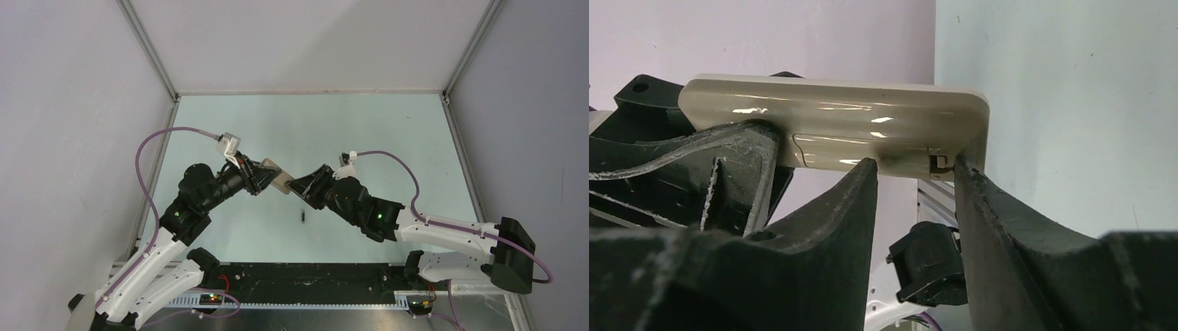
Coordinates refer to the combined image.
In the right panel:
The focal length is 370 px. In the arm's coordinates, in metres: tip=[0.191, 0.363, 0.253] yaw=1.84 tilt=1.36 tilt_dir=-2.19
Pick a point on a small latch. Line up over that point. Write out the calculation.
Small latch: at (940, 162)
Where the gripper would land: (915, 166)
Offset right in the picture ≈ 0.005 m
Offset up in the picture ≈ 0.002 m
Picture right, in the arm's axes = (cos(yaw), sin(yaw)) = (cos(1.84), sin(1.84)) = (-0.266, 0.964)
Picture up, in the arm's axes = (-sin(yaw), cos(yaw)) = (-0.964, -0.266)
Move = offset right × picture right + offset up × picture up = 0.005 × (-0.266, 0.964) + 0.002 × (-0.964, -0.266) = (-0.003, 0.004) m
Target = tip + move = (0.191, 0.363) + (-0.003, 0.004) = (0.188, 0.367) m
Length of the move = √((-0.003)² + 0.004²) = 0.005 m
Lined up before the move (within 0.02 m)? 0.005 < 0.02, so yes
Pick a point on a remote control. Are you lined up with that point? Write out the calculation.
Remote control: at (833, 118)
Where the gripper would land: (915, 166)
Offset right in the picture ≈ -0.005 m
Offset up in the picture ≈ 0.019 m
Picture right, in the arm's axes = (cos(yaw), sin(yaw)) = (cos(1.84), sin(1.84)) = (-0.266, 0.964)
Picture up, in the arm's axes = (-sin(yaw), cos(yaw)) = (-0.964, -0.266)
Move = offset right × picture right + offset up × picture up = -0.005 × (-0.266, 0.964) + 0.019 × (-0.964, -0.266) = (-0.017, -0.010) m
Target = tip + move = (0.191, 0.363) + (-0.017, -0.010) = (0.174, 0.353) m
Length of the move = √((-0.017)² + (-0.010)²) = 0.01972 m
Lined up (within 0.02 m)? 0.01972 < 0.02, so yes
